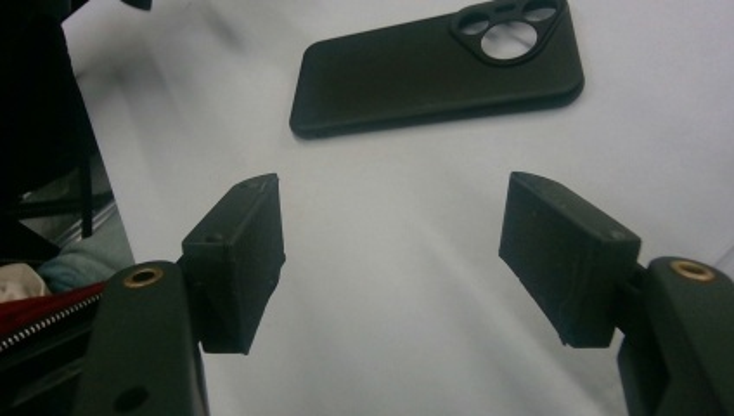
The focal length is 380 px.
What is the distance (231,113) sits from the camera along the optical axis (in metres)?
0.27

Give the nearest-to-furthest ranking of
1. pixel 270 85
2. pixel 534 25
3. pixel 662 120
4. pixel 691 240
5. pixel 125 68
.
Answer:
1. pixel 691 240
2. pixel 662 120
3. pixel 534 25
4. pixel 270 85
5. pixel 125 68

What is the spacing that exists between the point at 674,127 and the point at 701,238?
53 mm

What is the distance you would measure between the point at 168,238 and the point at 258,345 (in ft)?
0.33

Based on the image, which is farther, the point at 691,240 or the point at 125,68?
the point at 125,68

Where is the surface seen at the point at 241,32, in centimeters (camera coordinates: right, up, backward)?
(-10.4, 14.6, -31.1)

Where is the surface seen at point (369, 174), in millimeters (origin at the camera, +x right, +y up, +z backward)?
(2, 18, -209)

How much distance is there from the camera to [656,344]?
6.3 cm

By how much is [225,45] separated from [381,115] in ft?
0.59

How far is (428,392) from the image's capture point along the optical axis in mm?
153

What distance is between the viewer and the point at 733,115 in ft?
0.53

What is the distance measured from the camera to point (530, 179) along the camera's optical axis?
0.324ft

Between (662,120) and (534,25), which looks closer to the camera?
(662,120)

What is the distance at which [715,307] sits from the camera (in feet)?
0.20

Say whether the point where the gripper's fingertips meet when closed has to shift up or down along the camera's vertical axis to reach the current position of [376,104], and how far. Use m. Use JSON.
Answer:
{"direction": "up", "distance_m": 0.065}

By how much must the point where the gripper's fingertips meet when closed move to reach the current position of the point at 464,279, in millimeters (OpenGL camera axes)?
(35, -26, -55)

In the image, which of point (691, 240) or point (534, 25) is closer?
point (691, 240)

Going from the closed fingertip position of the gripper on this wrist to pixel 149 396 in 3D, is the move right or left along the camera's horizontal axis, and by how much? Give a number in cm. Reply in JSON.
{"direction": "left", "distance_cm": 3.6}

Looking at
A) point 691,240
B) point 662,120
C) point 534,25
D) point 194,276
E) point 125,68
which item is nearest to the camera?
point 194,276

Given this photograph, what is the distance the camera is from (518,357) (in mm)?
148

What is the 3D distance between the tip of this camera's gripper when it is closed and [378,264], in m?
0.07

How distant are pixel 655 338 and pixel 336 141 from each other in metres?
0.19

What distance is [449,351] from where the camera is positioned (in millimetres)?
157

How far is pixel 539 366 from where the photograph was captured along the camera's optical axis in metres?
0.14

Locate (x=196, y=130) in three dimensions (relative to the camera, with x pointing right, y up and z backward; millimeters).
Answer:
(-124, 56, -274)

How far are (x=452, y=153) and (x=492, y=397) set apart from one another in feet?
0.38
